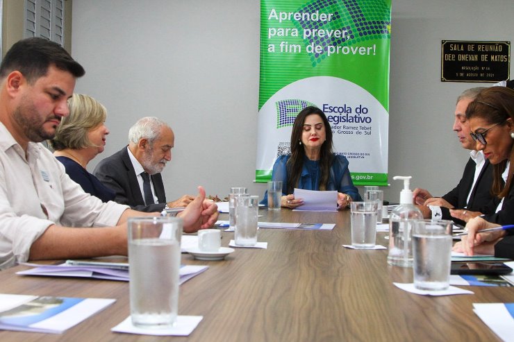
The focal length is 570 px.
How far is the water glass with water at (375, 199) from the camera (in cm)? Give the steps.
Edge pixels: (377, 189), (377, 223)
True size ≈ 18.0 cm
Apparent size = 223 - 189 = 34 px
Distance from the camera = focal length × true size / apparent size = 570 × 18.0 / 34 = 301.8 cm
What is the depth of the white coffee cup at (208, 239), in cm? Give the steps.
Edge pixels: (197, 240), (221, 240)
True size ≈ 6.4 cm
Apparent size = 221 - 197 = 24 px
Distance from the camera = focal length × true size / apparent size = 570 × 6.4 / 24 = 152.0 cm
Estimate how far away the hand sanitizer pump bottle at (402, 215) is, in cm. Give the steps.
Edge pixels: (410, 176), (400, 266)
True size ≈ 24.0 cm
Apparent size = √((410 - 400)² + (266 - 176)²) = 91 px
Distance from the camera = focal length × true size / apparent size = 570 × 24.0 / 91 = 150.3 cm
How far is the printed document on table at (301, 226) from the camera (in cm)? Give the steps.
Edge pixels: (258, 225), (334, 227)
True size ≈ 32.9 cm
Apparent size = √((334 - 258)² + (227 - 225)²) = 76 px
Distance from the camera = focal length × true size / apparent size = 570 × 32.9 / 76 = 246.8 cm
